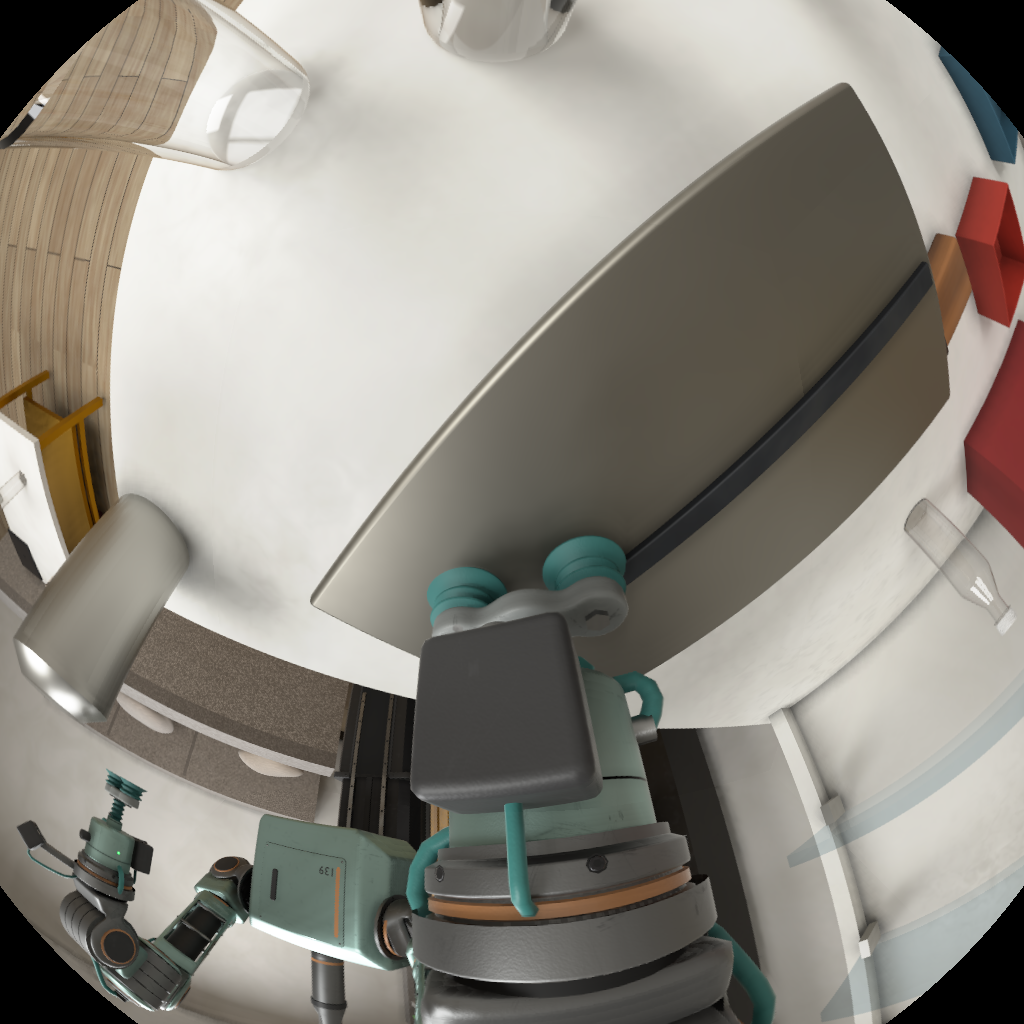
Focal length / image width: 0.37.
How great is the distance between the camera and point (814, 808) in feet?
1.47

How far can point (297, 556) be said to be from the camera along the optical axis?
0.888 feet

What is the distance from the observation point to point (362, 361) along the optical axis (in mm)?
192

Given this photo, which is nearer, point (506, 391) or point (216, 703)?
point (506, 391)

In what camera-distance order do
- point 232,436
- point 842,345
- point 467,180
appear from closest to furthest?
1. point 842,345
2. point 467,180
3. point 232,436

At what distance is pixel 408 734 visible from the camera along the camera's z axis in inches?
30.77

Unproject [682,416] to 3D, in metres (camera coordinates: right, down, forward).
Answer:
(0.055, -0.031, 0.112)

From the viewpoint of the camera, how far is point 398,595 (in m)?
0.15

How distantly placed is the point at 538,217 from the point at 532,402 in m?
0.13

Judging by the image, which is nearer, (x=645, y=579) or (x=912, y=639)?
(x=645, y=579)

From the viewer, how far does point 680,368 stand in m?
0.10

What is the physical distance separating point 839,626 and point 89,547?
93.5 cm

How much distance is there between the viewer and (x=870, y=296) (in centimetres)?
8.4

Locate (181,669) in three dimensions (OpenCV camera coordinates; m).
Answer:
(-1.588, 0.757, 1.237)

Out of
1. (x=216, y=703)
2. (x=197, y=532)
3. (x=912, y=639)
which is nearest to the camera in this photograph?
(x=197, y=532)

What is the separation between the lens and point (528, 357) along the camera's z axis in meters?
0.10

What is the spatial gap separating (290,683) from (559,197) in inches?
81.98

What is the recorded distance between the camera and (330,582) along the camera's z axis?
0.14m

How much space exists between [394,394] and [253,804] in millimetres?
2910

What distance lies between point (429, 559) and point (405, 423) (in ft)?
0.36

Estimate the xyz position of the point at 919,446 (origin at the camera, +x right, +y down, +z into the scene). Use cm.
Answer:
(46.6, -7.5, 25.2)

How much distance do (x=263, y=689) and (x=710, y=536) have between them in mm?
2030

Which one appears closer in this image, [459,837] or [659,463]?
[459,837]
